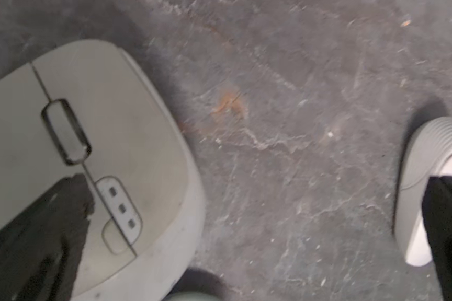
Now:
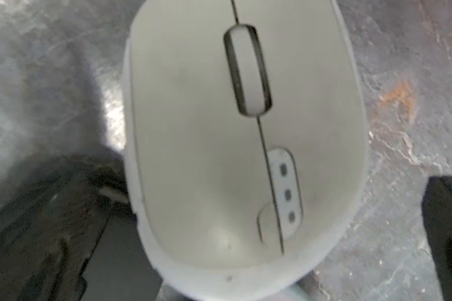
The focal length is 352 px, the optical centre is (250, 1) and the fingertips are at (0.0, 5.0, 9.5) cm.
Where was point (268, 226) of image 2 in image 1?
[113, 238]
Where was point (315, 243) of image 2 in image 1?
[164, 237]
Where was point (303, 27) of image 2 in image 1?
[105, 84]
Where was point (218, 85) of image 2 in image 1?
[43, 151]
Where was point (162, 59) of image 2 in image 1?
out of view
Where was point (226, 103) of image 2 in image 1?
[53, 161]
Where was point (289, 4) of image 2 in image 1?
[90, 72]
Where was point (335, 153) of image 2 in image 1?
[156, 164]
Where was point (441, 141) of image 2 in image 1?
[276, 122]
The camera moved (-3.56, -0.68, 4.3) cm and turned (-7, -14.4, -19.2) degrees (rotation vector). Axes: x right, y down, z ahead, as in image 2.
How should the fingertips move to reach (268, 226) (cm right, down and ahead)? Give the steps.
Match in image 1: (113, 238)
Lens distortion: small
Without the rotation = (113, 238) rotated by (7, 14.4, 19.2) degrees = (159, 130)
Parallax in x = 159 - 268 = -109 px
Pixels from centre = 159 - 250 = -91 px
Depth = (focal length * move right - pixels from centre * move ahead) / parallax = (352 * (-3.56) - (-91) * 4.3) / (-109) = (-1253.12 - (-391.3)) / (-109) = -861.82 / (-109) = 7.9 cm
Right of the camera: about 0.4 cm
Down from the camera: about 4.7 cm
Offset = (right, down, depth) - fingertips = (0.4, 4.7, 7.9) - (0.0, 5.0, 9.5) = (0.4, -0.3, -1.6) cm
Would the fingertips close on that exact spot? maybe
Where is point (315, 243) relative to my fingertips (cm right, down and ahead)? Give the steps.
Match in image 1: (164, 237)
Lens distortion: small
Without the rotation = (164, 237) rotated by (7, 14.4, 19.2) degrees = (198, 148)
Parallax in x = 198 - 315 = -117 px
Pixels from centre = 198 - 250 = -52 px
Depth = (focal length * move right - pixels from centre * move ahead) / parallax = (352 * (-3.56) - (-52) * 4.3) / (-117) = (-1253.12 - (-223.6)) / (-117) = -1029.52 / (-117) = 8.8 cm
Right of the camera: about 1.6 cm
Down from the camera: about 5.7 cm
Offset = (right, down, depth) - fingertips = (1.6, 5.7, 8.8) - (0.0, 5.0, 9.5) = (1.6, 0.7, -0.7) cm
Would the fingertips close on that exact spot? yes
